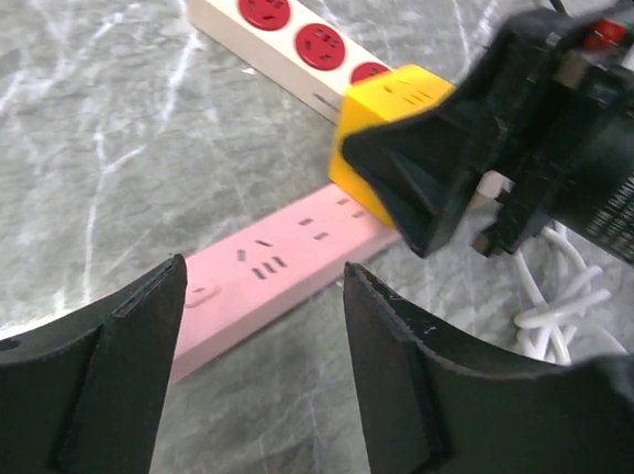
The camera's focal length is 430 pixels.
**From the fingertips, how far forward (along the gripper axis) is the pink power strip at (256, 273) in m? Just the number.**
0.037

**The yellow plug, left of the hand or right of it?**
right

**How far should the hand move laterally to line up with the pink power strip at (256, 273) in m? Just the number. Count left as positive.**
+0.007

